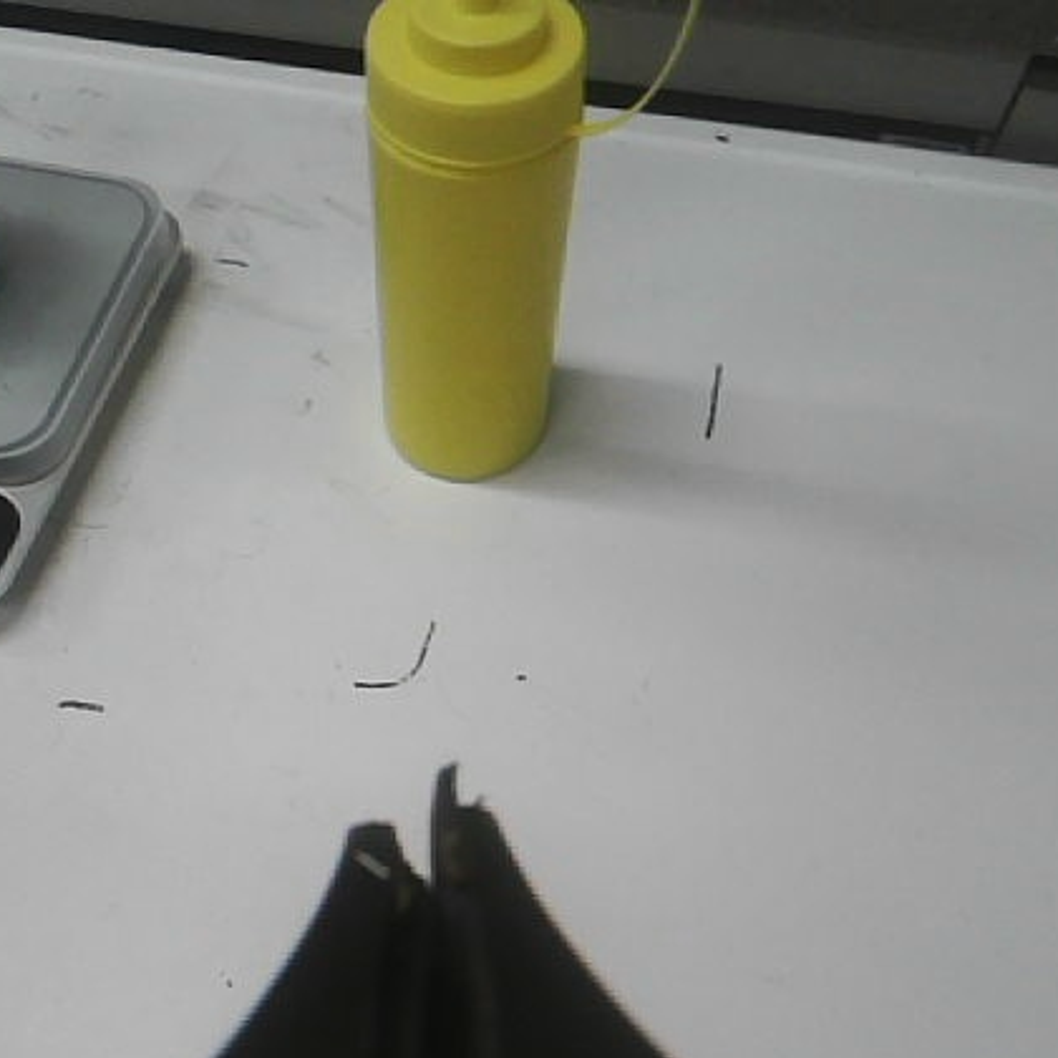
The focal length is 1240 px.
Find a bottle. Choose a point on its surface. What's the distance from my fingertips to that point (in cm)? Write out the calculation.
Where the fingertips would meet: pixel (434, 915), depth ≈ 11.7 cm
Bottle: pixel (474, 81), depth ≈ 33.3 cm
Forward = object depth − fingertip depth = 33.3 − 11.7 = 21.6 cm
Right of the fingertips ≈ 1.6 cm
Down from the fingertips ≈ -16.4 cm
Distance = √(forward² + right² + down²) = √(21.6² + 1.6² + (-16.4)²) = 27.2 cm
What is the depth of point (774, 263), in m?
0.529
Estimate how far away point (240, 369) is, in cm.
49.7
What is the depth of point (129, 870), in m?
0.386
